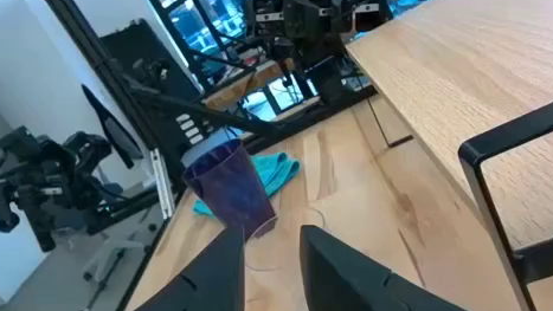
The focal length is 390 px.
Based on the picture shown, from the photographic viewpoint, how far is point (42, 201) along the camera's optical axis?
79.8cm

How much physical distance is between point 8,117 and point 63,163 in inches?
174.44

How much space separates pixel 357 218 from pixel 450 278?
13.7cm

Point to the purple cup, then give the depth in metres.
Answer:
(236, 194), 0.462 metres

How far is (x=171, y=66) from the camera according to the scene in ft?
7.053

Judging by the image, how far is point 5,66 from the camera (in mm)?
4143

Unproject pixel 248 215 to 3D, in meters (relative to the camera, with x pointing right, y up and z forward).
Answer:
(-0.036, -0.075, 0.475)

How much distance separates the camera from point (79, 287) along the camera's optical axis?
294.1 cm

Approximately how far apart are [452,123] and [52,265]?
4.499 metres

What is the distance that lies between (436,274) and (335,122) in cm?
43.2

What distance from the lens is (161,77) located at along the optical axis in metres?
2.100

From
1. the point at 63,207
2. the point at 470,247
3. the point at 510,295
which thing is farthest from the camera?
the point at 63,207

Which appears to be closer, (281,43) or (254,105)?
(281,43)

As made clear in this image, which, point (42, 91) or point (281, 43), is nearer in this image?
point (281, 43)

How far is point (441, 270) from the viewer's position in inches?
12.04

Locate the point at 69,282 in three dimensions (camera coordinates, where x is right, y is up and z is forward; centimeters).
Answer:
(-180.9, -110.4, 316.7)

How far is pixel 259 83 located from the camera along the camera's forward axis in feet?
5.905

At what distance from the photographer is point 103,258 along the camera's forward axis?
3.032m
